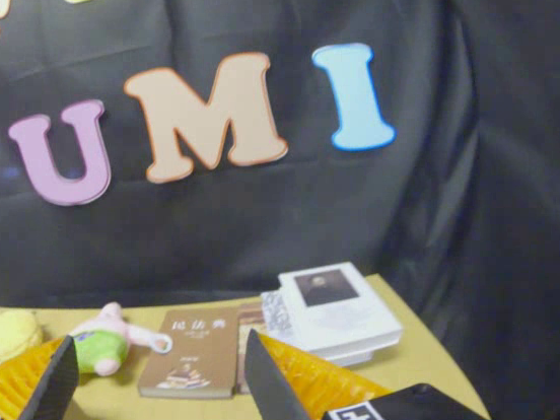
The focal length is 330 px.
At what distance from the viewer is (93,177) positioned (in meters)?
0.783

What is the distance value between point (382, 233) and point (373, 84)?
45.3 centimetres

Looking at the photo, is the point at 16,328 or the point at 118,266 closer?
the point at 16,328

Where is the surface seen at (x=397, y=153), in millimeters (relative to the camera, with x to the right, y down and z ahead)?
(330, -168, 863)

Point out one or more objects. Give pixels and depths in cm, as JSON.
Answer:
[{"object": "yellow plush", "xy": [7, 334], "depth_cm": 48.0}, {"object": "brown book", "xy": [194, 352], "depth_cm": 56.5}]

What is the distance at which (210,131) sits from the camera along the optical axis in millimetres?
801

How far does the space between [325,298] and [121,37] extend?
0.876 meters

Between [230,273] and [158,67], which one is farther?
[230,273]

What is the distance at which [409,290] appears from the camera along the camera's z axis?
0.927m

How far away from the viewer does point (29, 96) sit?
69.7 centimetres

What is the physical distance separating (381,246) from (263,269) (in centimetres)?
34.7

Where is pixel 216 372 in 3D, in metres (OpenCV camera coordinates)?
(-0.088, 0.325, 0.512)

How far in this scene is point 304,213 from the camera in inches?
34.72

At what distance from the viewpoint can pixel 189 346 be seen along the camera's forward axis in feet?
1.917

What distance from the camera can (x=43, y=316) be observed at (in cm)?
69.6

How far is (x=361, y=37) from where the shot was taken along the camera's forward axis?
0.794m

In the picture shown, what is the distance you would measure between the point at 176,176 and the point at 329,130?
1.379 ft

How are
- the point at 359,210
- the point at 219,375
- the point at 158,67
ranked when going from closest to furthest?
the point at 219,375
the point at 158,67
the point at 359,210
